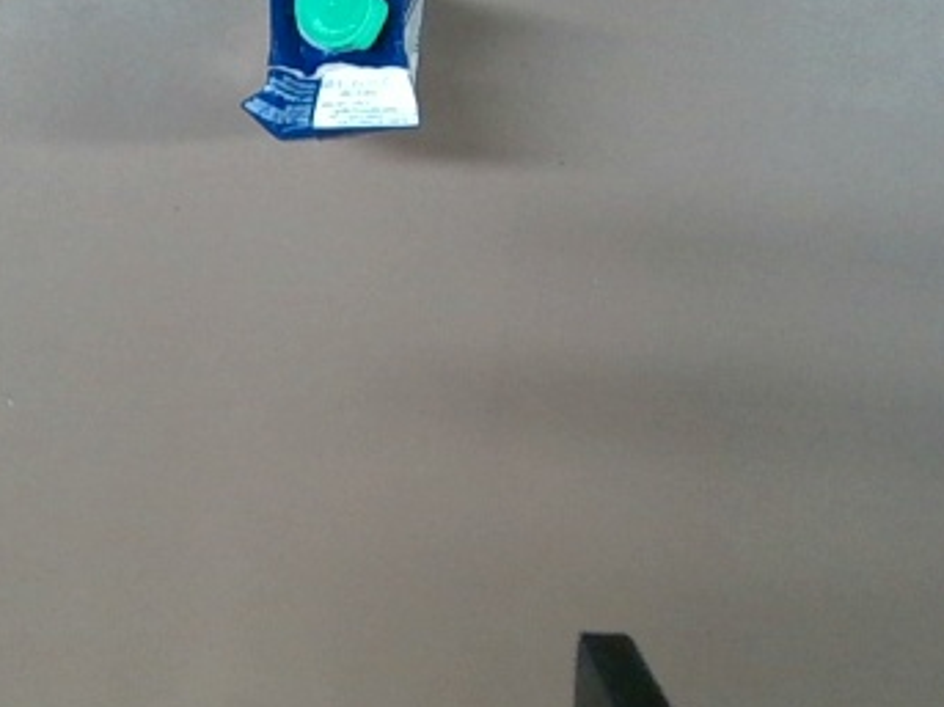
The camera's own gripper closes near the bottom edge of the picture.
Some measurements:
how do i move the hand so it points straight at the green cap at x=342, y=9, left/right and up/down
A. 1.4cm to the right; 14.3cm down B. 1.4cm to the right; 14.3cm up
B.
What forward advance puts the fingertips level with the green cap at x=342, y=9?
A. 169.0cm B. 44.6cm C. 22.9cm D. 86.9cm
C.
